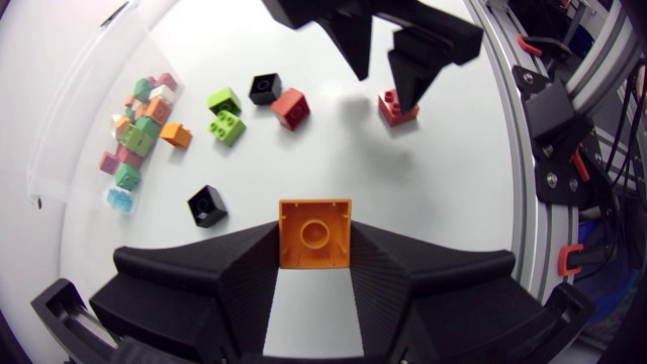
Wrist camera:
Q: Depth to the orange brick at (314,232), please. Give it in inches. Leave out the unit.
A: 4.0
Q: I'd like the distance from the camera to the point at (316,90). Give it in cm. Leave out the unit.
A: 25.6
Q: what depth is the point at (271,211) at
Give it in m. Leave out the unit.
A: 0.215
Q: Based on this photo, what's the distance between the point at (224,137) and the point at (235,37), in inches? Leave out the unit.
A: 8.8
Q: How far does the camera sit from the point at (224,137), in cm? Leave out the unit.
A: 23.7
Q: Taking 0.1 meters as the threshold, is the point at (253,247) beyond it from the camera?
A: no
